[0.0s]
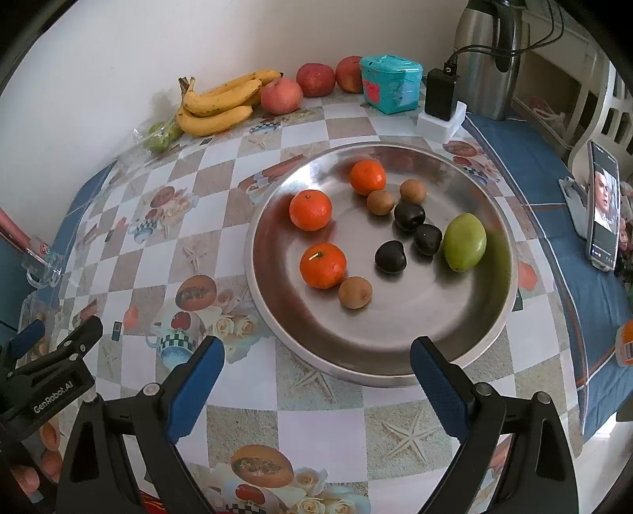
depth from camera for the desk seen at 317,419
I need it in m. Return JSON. {"result_m": 0.160}
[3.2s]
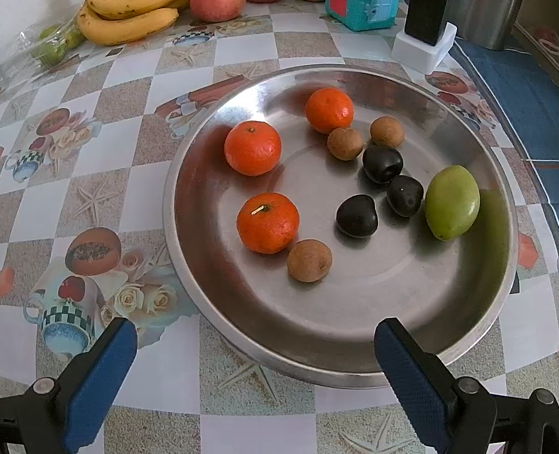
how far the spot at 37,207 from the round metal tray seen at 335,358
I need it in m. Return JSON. {"result_m": 0.280}
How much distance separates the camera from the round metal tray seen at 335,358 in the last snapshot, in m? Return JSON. {"result_m": 0.151}
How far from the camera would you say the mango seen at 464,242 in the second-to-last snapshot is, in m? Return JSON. {"result_m": 0.167}
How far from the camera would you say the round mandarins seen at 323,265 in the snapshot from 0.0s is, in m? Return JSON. {"result_m": 0.184}
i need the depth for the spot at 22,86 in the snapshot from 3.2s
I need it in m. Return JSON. {"result_m": 0.329}
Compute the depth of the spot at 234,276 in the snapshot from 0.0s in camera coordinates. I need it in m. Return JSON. {"result_m": 0.228}
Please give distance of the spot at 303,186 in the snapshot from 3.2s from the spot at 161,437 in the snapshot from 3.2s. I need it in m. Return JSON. {"result_m": 0.192}
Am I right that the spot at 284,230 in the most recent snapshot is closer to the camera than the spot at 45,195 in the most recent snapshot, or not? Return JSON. {"result": true}
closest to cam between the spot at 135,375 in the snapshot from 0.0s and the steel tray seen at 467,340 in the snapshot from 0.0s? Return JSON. {"result": "steel tray seen at 467,340 in the snapshot from 0.0s"}
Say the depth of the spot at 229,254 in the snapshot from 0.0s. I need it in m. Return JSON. {"result_m": 0.242}
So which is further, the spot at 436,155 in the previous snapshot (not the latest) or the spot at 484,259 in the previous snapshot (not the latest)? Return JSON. {"result": "spot at 436,155 in the previous snapshot (not the latest)"}
